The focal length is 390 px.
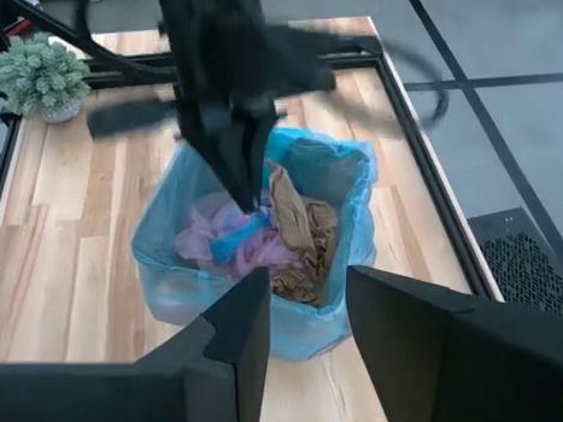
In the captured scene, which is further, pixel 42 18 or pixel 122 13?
pixel 122 13

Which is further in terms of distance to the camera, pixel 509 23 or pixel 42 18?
pixel 509 23

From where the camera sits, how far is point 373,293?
0.288 ft

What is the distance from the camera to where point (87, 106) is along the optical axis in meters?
0.760

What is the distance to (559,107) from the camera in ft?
6.927

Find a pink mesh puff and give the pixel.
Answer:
(215, 236)

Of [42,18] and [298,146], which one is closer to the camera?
[298,146]

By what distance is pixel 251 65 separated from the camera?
0.225 metres

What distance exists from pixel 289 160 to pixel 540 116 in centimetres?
215.3

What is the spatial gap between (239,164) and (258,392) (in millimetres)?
218

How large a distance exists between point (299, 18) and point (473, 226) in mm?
1759

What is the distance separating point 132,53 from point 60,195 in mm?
375

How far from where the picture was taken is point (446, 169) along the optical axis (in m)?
1.826

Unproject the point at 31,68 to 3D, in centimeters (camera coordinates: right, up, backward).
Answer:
(-40.7, 23.3, -62.2)

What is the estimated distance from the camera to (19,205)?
63.2cm

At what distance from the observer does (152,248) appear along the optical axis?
360 mm

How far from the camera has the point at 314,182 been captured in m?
0.450

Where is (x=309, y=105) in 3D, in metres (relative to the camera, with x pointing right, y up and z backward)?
(0.055, 0.211, -0.785)
